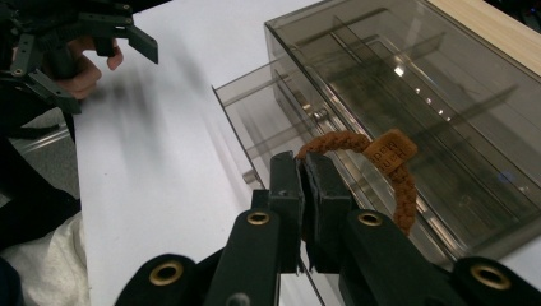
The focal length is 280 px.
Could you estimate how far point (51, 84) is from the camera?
8.99 inches

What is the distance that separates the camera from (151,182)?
0.990ft

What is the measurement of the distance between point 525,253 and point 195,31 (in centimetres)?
46.8

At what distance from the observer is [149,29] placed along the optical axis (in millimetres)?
446

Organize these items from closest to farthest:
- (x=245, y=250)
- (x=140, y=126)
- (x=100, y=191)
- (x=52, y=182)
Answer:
1. (x=245, y=250)
2. (x=100, y=191)
3. (x=140, y=126)
4. (x=52, y=182)

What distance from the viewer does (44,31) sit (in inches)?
10.10

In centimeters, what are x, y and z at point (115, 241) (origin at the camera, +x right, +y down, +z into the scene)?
(-15.3, 8.8, 27.3)

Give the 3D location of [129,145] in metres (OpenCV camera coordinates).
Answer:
(-0.169, -0.008, 0.332)

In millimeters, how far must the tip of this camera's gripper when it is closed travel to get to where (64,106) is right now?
222

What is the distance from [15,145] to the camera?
49.09 inches

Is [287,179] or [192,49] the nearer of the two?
[287,179]

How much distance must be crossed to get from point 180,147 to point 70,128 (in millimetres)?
212

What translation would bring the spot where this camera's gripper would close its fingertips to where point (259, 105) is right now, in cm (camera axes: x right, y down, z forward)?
(-2.1, -6.5, 22.5)

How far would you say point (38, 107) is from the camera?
323mm

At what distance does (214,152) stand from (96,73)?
17.7 centimetres

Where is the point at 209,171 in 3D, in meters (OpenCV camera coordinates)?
(-0.065, 0.020, 0.300)

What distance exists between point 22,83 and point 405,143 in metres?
0.290

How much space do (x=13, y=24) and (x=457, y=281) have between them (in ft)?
1.182

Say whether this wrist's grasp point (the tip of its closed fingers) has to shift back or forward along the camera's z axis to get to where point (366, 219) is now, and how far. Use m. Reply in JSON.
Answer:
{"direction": "back", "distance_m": 0.042}

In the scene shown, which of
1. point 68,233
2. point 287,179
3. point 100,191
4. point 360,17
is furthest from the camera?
point 68,233

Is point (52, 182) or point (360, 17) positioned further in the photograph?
point (52, 182)

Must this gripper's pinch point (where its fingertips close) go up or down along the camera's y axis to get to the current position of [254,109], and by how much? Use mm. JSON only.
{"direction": "up", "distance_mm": 60}

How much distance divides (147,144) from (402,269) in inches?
12.88

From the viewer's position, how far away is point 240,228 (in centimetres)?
6.5

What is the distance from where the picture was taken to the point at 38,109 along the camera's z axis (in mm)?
324

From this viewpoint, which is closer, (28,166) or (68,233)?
(68,233)

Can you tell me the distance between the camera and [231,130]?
1.061 ft
